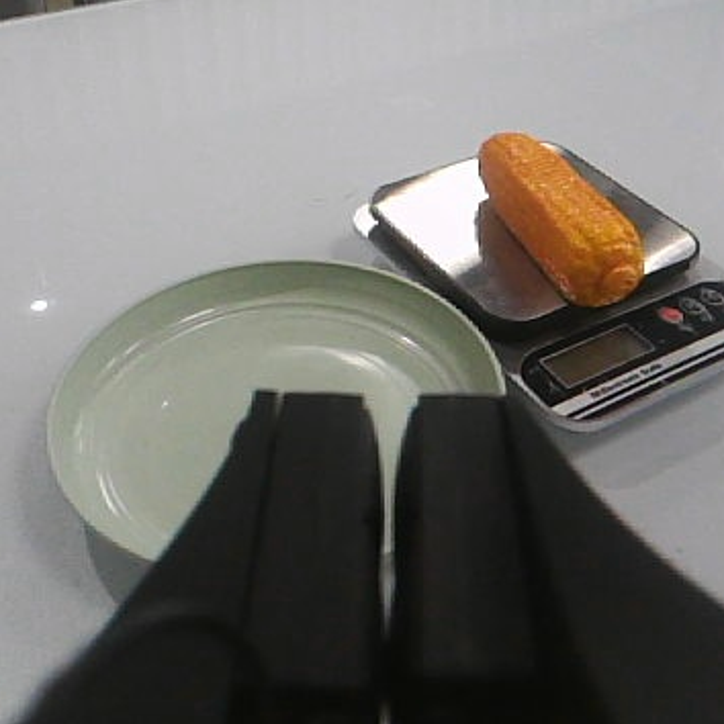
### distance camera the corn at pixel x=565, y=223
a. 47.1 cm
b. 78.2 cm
a

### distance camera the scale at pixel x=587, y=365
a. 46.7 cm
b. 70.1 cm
a

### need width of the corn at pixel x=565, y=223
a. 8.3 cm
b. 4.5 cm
b

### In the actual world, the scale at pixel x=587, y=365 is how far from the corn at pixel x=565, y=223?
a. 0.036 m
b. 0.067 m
b

